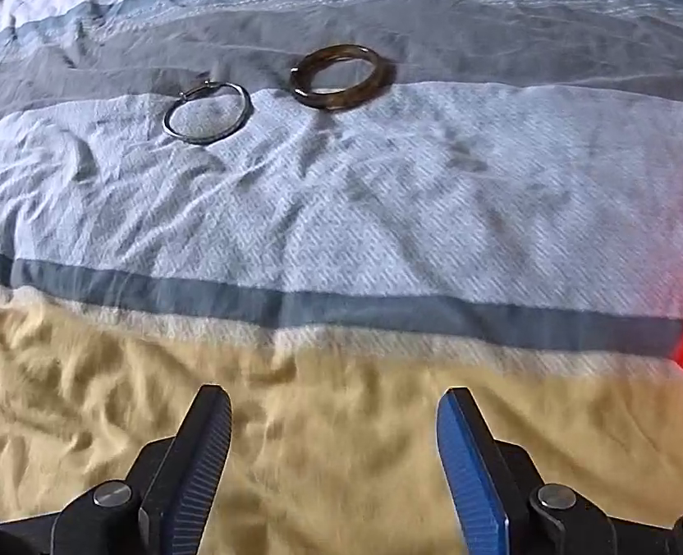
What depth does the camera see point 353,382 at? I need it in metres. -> 0.239 m
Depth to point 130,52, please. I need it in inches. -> 18.0 in
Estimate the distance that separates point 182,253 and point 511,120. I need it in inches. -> 9.1 in
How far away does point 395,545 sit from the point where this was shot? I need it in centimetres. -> 19.3 cm
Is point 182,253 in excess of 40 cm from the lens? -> No
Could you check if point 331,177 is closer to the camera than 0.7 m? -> Yes
